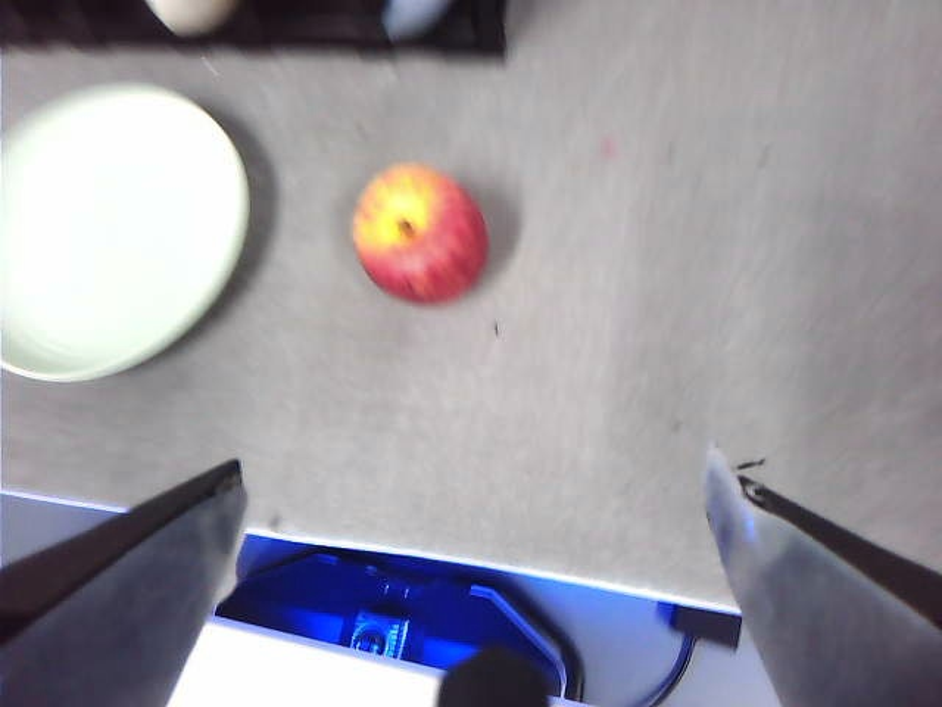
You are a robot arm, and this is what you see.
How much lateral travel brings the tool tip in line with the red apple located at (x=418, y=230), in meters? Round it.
Left by 0.03 m
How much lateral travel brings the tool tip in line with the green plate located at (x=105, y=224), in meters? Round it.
Left by 0.25 m
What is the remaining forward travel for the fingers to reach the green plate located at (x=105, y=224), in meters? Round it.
Approx. 0.32 m
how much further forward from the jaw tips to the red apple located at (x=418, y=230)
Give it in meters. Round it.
Approx. 0.22 m
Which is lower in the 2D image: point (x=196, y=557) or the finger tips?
Point (x=196, y=557)
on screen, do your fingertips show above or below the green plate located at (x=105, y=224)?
Below
